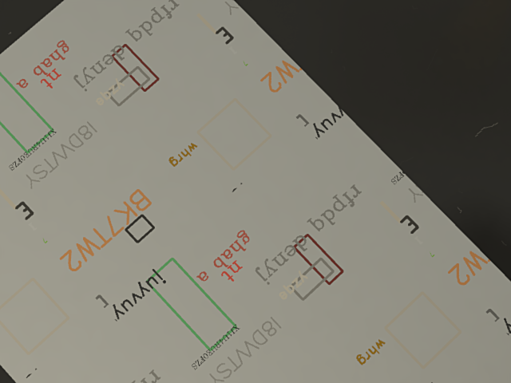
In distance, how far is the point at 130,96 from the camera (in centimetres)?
65.5

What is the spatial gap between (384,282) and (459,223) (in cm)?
4.8

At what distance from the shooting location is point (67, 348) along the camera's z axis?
2.052 ft

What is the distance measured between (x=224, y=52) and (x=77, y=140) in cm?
8.7

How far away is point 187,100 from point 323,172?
78 millimetres

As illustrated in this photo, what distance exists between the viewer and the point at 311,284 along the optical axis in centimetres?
63.4

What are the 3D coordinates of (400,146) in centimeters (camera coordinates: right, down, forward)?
(7.3, -2.3, 65.1)

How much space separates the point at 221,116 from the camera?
0.65 meters

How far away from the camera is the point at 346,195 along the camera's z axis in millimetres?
645

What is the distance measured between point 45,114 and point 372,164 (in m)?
0.17

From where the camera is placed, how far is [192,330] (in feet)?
2.06

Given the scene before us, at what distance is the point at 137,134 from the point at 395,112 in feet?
0.43

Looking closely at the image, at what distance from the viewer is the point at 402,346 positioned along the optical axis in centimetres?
62.8

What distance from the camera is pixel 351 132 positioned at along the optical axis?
0.65 meters

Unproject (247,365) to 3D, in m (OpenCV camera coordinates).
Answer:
(-0.004, 0.084, 0.625)

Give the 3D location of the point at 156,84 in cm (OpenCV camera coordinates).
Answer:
(-5.1, -5.4, 65.6)

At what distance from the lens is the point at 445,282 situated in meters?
0.64

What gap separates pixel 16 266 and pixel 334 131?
17.2cm
